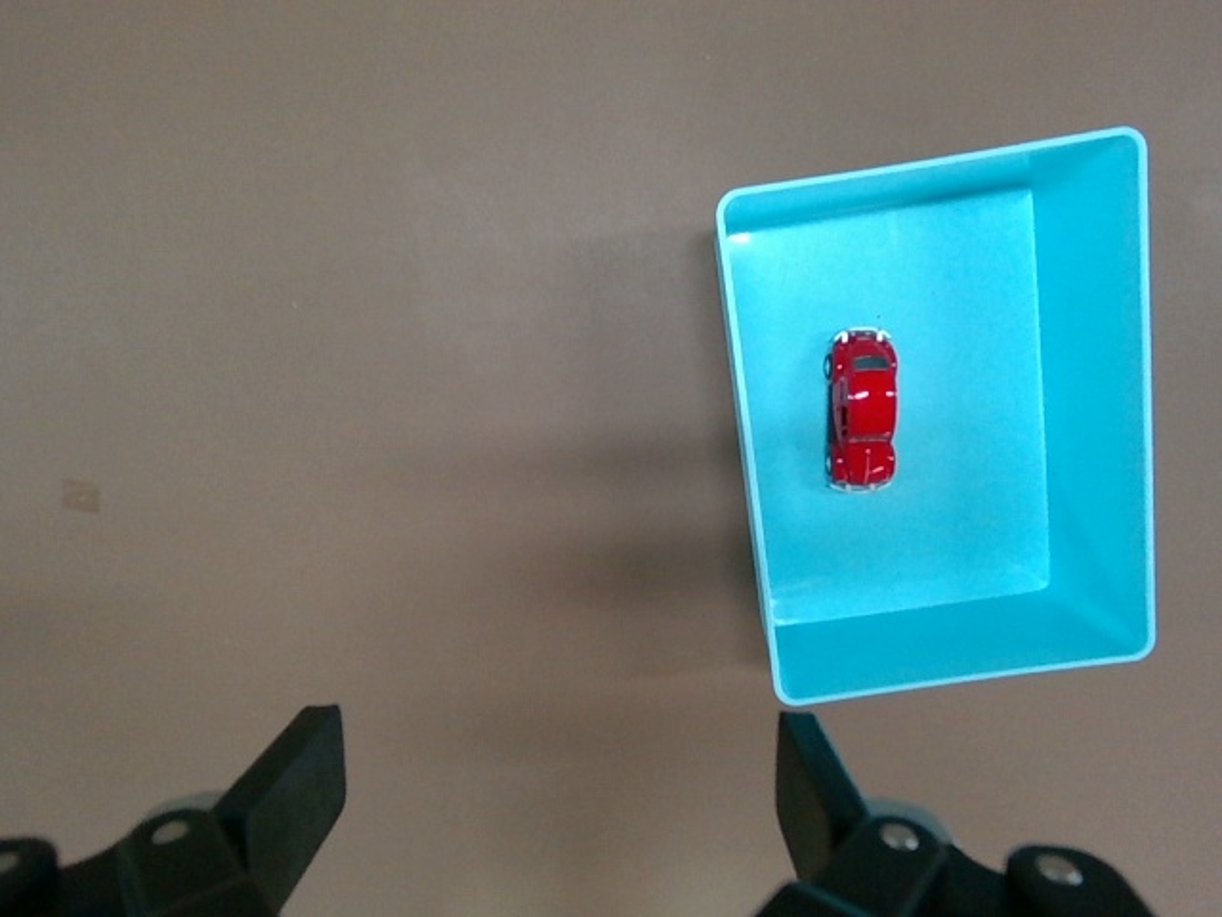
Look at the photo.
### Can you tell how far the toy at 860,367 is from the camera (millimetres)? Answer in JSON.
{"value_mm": 500}

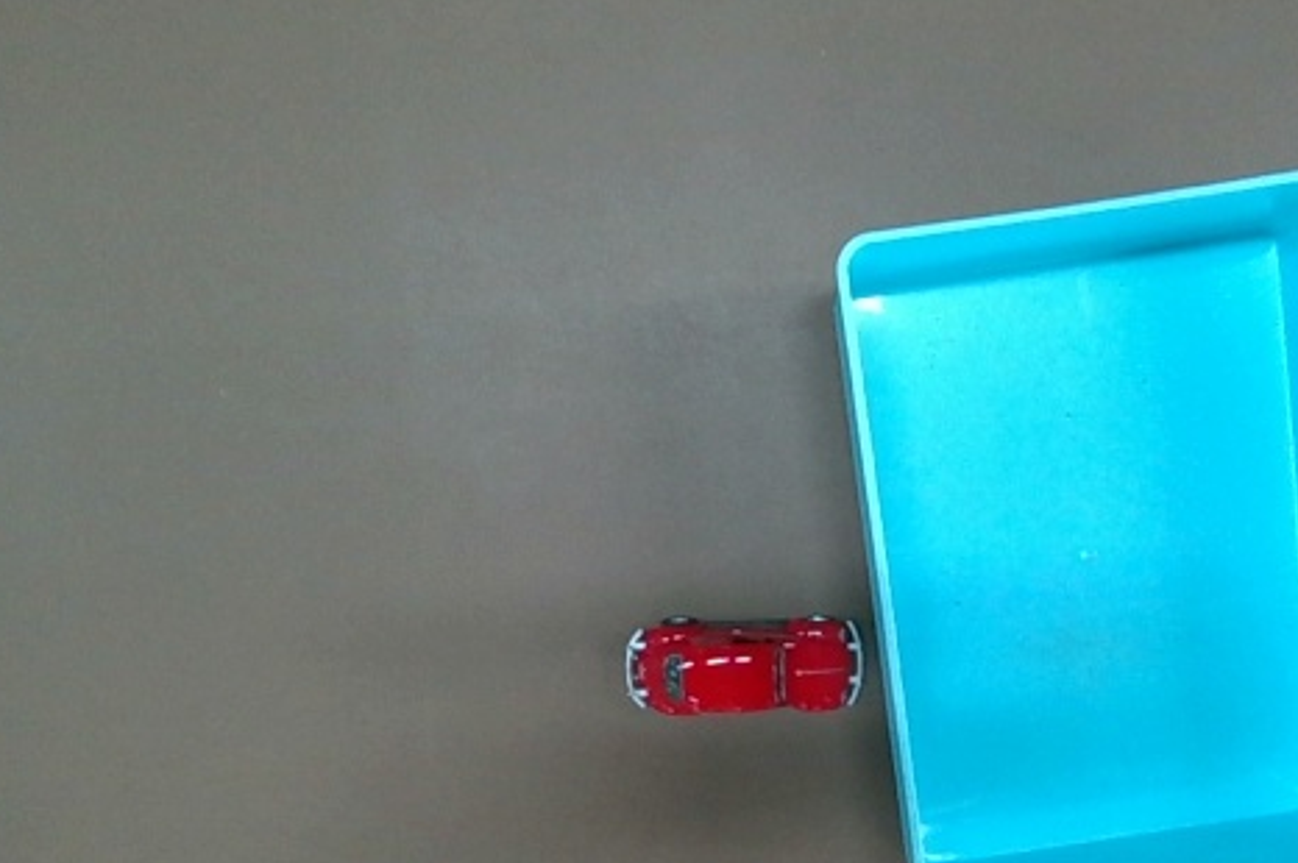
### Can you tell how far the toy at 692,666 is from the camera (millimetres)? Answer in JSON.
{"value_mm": 512}

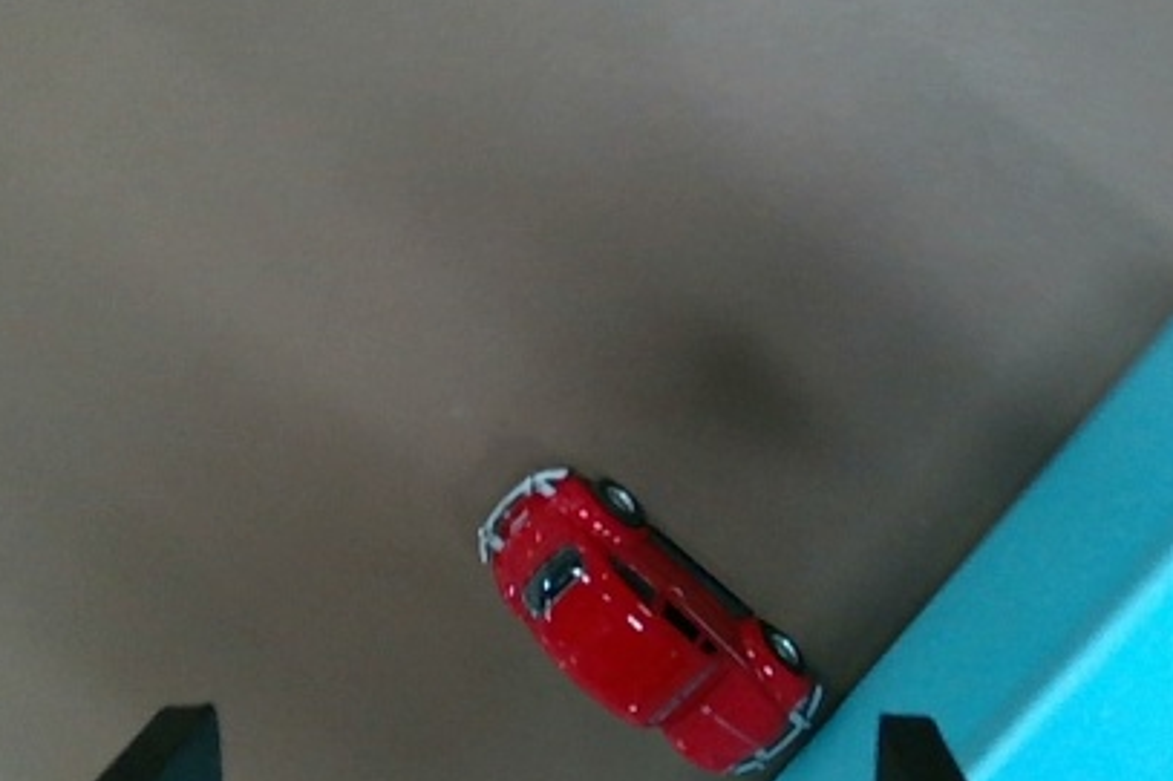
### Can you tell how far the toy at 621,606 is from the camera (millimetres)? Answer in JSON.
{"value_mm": 316}

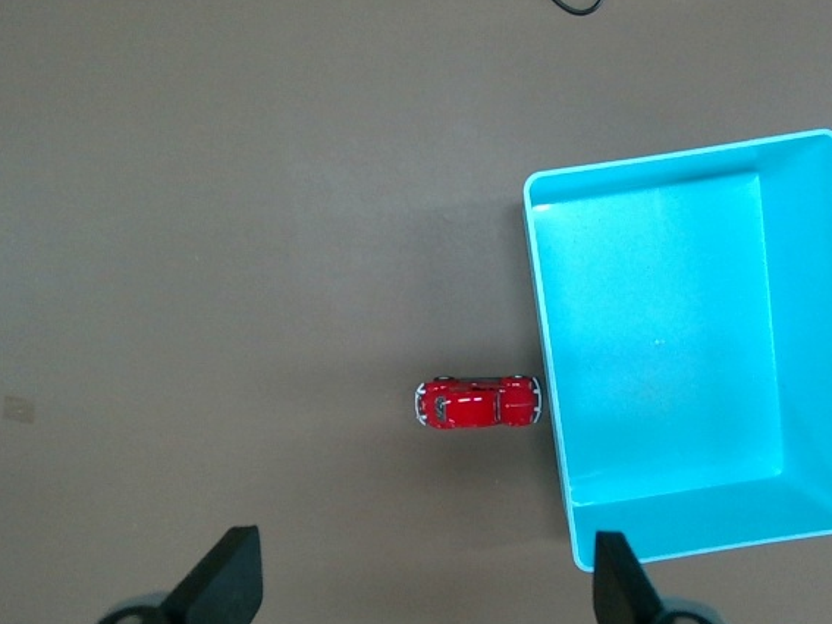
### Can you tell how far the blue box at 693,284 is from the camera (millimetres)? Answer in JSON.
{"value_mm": 532}

